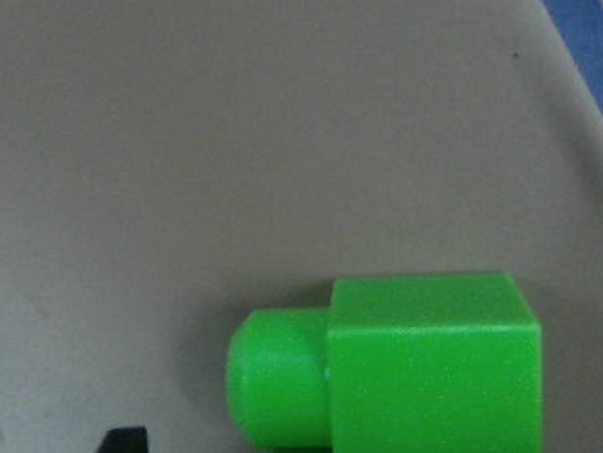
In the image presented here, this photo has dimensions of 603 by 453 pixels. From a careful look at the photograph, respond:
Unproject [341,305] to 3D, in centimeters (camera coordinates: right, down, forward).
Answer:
(0.8, 1.5, 14.6)

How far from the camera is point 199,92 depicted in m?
0.155

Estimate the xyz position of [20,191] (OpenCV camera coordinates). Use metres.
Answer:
(-0.061, -0.008, 0.164)

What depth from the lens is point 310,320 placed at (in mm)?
147

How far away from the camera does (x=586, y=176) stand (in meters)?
0.152

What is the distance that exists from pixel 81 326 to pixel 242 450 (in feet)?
0.151

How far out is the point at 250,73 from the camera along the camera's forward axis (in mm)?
153

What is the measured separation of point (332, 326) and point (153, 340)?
5.2cm

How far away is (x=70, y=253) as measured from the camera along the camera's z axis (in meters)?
0.167

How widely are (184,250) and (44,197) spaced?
33 mm

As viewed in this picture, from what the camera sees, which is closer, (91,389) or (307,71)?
(307,71)

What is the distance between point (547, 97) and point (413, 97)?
2.7 cm

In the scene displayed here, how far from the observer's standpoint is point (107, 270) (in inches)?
6.57

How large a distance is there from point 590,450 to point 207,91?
0.115 m

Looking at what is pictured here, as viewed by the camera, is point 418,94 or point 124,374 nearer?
point 418,94

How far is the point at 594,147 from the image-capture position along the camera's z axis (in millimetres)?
151

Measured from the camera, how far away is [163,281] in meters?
0.166

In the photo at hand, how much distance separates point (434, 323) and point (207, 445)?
0.069 meters

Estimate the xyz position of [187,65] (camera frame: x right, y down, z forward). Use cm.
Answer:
(-2.4, -3.4, 15.4)

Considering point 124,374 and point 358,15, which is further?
point 124,374

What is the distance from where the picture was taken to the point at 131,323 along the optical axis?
16.9 centimetres
